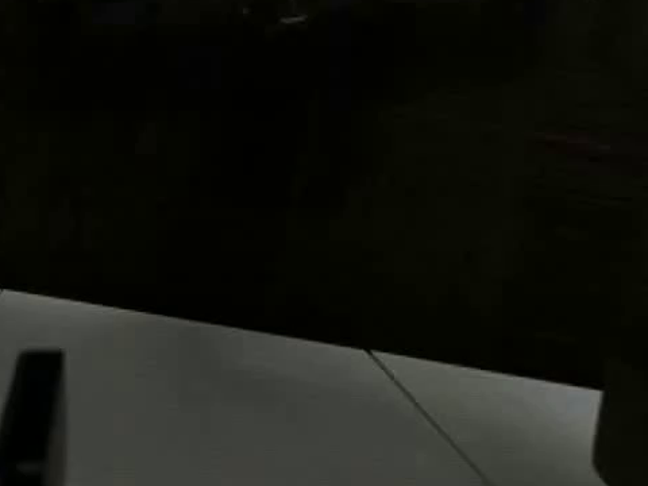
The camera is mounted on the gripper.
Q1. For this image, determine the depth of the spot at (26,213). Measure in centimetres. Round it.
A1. Depth: 120 centimetres.

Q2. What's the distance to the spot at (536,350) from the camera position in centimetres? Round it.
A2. Roughly 133 centimetres from the viewpoint.

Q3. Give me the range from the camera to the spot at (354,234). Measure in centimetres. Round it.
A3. It's about 127 centimetres away.

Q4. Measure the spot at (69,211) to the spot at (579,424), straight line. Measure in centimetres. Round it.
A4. The distance is about 63 centimetres.

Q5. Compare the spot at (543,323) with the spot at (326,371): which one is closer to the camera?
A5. I'd say the spot at (326,371).

